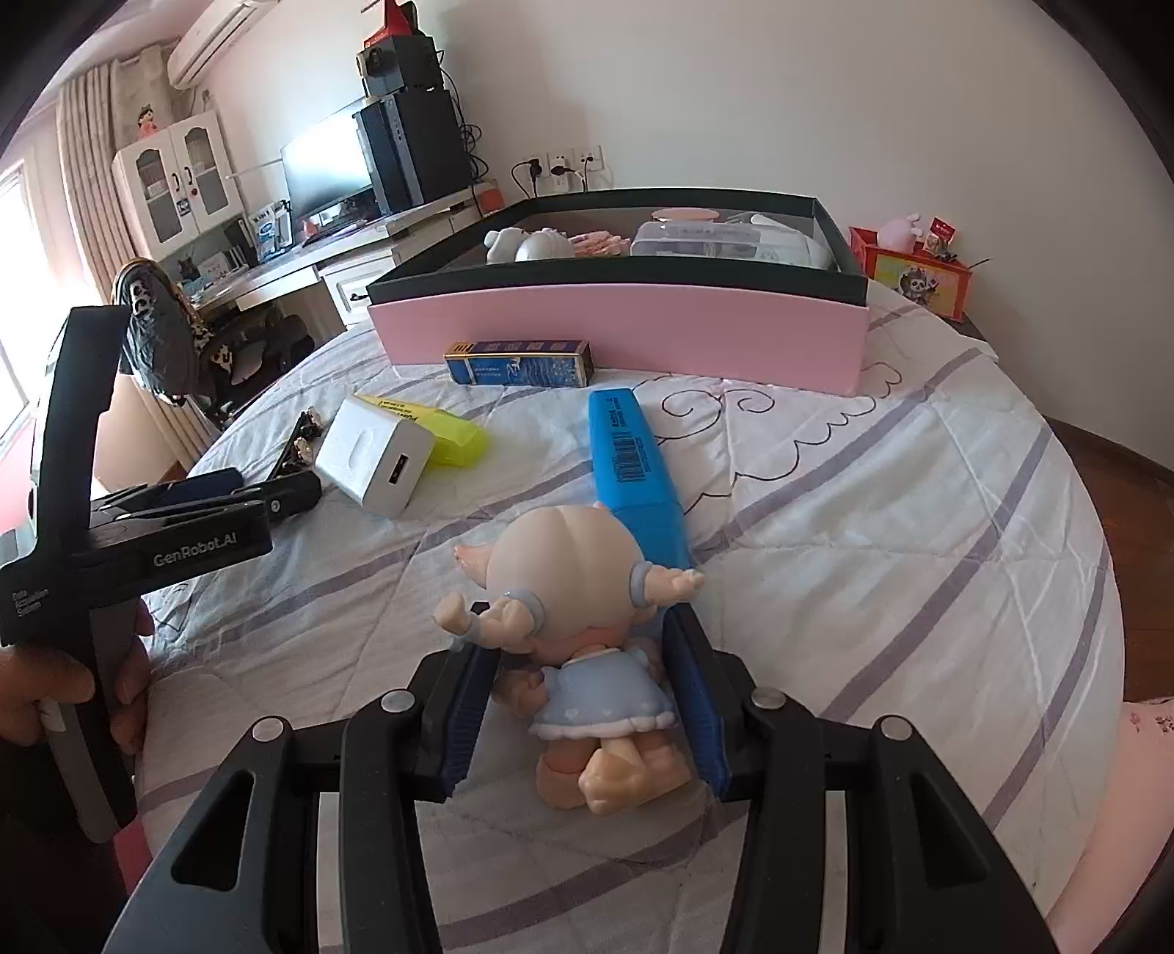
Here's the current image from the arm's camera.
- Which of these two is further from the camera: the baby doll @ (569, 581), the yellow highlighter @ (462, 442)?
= yellow highlighter
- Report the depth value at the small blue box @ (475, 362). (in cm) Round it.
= 23
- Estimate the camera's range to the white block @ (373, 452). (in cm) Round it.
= 17
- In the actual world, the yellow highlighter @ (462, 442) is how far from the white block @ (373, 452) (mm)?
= 38
